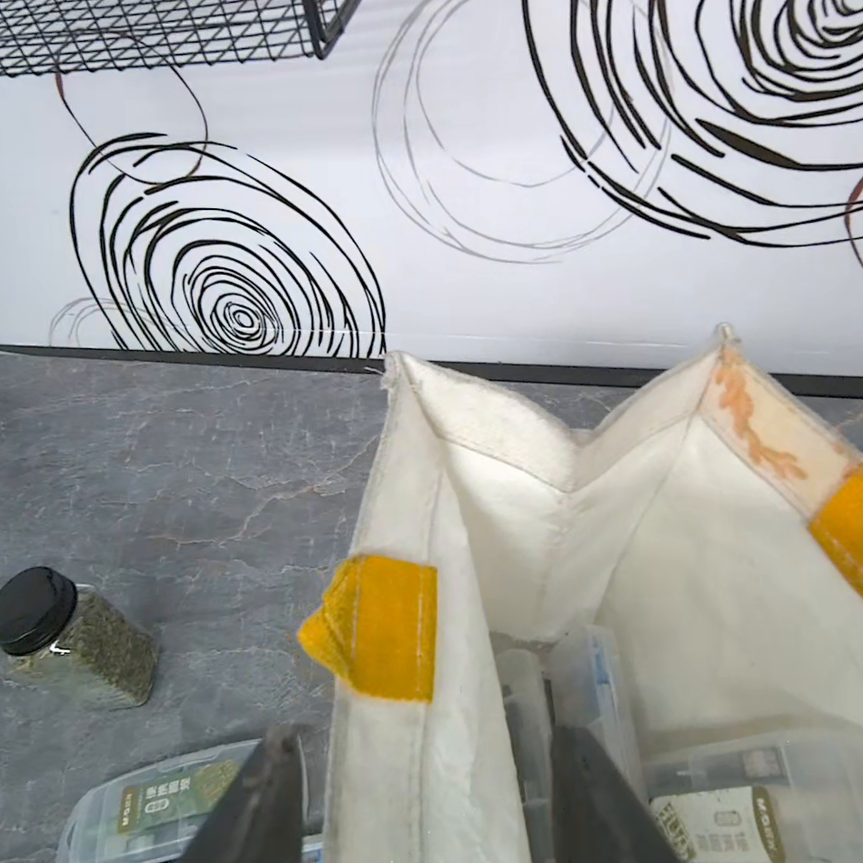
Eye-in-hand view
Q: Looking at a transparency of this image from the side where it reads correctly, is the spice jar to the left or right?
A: Left.
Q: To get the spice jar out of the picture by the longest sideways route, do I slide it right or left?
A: Right.
